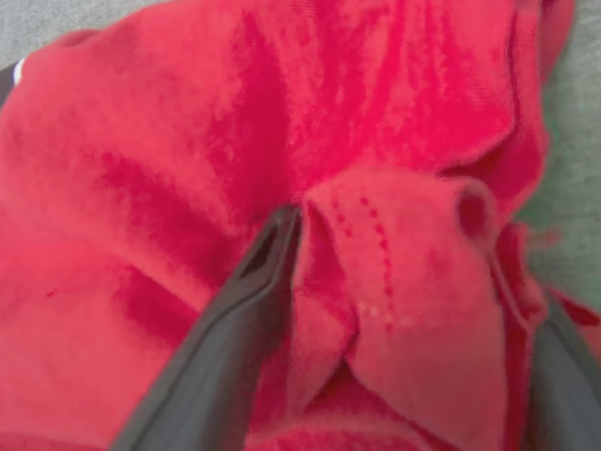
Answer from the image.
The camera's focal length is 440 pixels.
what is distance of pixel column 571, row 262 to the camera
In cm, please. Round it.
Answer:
8 cm
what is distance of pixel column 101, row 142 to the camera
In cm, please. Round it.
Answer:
11 cm
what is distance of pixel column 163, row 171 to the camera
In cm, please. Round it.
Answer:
10 cm
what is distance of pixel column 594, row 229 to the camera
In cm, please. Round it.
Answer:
7 cm
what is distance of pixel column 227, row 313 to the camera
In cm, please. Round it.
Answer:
8 cm
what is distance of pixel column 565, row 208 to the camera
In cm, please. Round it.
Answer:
8 cm
